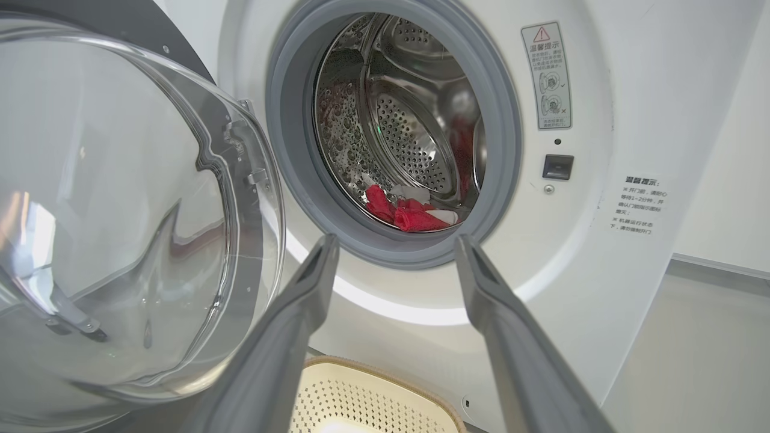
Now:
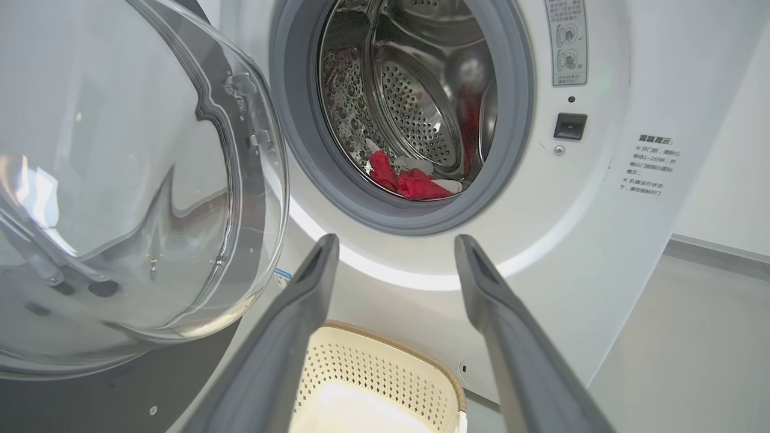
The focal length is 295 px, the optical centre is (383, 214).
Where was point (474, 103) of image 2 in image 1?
[467, 132]
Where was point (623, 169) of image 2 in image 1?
[612, 209]
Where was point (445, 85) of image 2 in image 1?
[438, 116]
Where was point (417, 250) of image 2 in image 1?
[414, 284]
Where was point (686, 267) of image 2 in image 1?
[688, 287]
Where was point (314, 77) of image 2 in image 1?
[310, 115]
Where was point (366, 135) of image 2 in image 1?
[362, 165]
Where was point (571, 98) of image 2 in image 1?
[557, 141]
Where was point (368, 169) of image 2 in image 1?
[364, 201]
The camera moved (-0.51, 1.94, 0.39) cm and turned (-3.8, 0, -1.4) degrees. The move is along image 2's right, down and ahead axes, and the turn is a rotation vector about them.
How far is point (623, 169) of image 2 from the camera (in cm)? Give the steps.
In image 1: (612, 209)
Lens distortion: small
With the camera's turn undone = (612, 209) rotated by (3.8, 0, 1.4) degrees = (613, 195)
Parallax in y = 195 − 169 = 26 px
Pixels from centre = 195 − 214 = -19 px
Depth = (focal length × move down − pixels from centre × move ahead) / parallax = (295 × 1.94 − (-19) × 0.39) / 26 = (572.3 − (-7.41)) / 26 = 579.71 / 26 = 22.3 cm
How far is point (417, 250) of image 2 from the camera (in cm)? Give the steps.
In image 1: (414, 284)
Lens distortion: small
With the camera's turn undone = (414, 284) rotated by (3.8, 0, 1.4) degrees = (412, 264)
Parallax in y = 264 − 250 = 14 px
Pixels from centre = 264 − 214 = 50 px
Depth = (focal length × move down − pixels from centre × move ahead) / parallax = (295 × 1.94 − 50 × 0.39) / 14 = (572.3 − 19.5) / 14 = 552.8 / 14 = 39.5 cm
